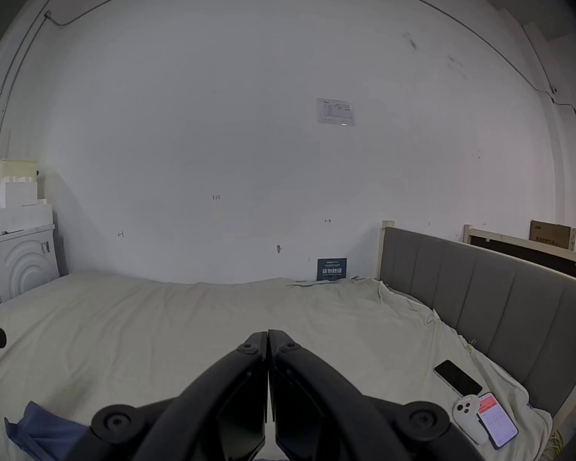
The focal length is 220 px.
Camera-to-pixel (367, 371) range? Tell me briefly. I'd estimate 45.5cm.
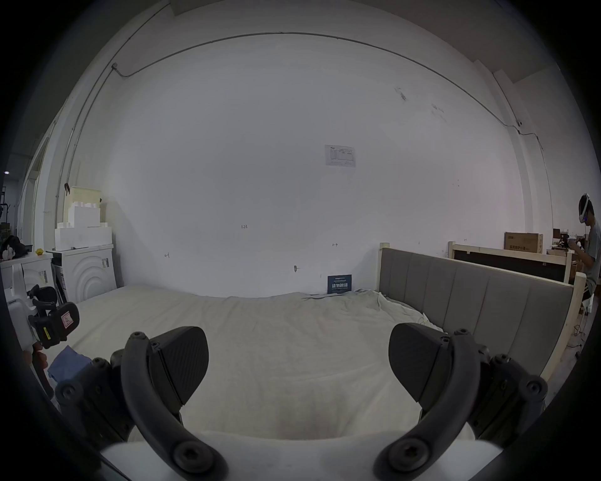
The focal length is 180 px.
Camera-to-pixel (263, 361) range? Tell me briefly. I'd estimate 49.6cm.
